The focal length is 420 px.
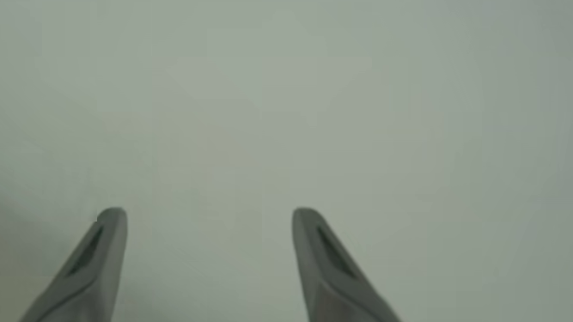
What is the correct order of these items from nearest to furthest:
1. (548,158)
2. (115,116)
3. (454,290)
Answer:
(548,158)
(454,290)
(115,116)

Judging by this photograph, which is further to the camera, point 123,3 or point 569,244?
point 123,3

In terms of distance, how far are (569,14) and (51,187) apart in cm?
60.7

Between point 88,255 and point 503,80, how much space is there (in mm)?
407

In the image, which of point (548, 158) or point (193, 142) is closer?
point (548, 158)

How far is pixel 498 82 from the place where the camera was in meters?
0.411

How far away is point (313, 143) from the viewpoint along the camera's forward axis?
457mm

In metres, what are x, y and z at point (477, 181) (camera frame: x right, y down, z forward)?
(0.175, 0.020, 0.429)

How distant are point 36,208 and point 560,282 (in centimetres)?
64.3

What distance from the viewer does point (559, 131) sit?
1.336ft

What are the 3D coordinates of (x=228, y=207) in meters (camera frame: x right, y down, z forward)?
(-0.068, 0.055, 0.495)

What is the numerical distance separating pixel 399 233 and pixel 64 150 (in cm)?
43.6

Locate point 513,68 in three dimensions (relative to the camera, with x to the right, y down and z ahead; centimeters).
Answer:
(19.1, -7.8, 40.6)

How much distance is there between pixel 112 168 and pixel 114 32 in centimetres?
16.9

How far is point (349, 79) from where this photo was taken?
438 millimetres

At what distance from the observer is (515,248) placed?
43.2 cm

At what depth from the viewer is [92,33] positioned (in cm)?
49.3

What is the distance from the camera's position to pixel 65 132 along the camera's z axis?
0.531 meters

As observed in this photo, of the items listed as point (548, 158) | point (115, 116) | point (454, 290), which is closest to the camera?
point (548, 158)

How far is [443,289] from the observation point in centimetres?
45.5

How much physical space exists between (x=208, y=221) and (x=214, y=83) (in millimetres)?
164

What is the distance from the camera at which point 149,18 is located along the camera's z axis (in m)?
0.473

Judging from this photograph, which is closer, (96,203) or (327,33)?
(327,33)
